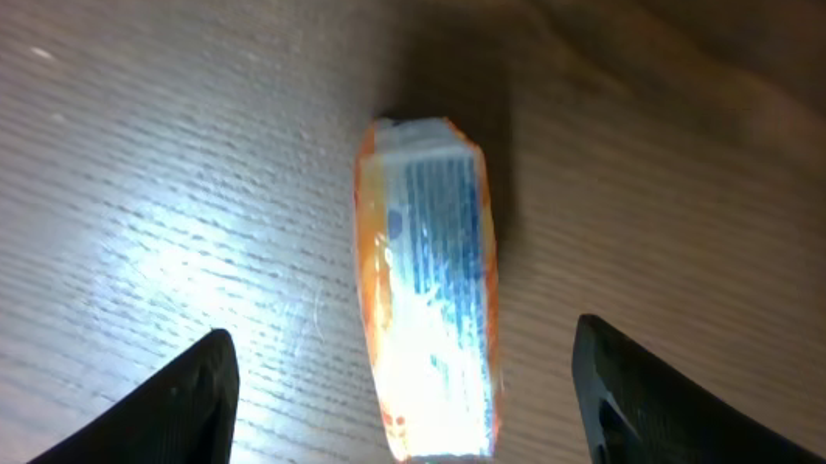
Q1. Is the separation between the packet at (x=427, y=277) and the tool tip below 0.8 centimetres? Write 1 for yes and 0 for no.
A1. 0

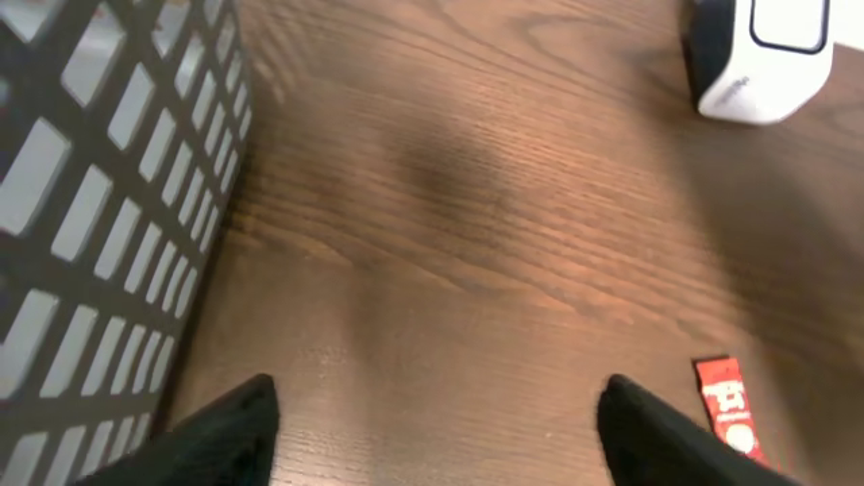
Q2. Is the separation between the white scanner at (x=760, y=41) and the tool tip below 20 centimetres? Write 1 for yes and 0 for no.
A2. 0

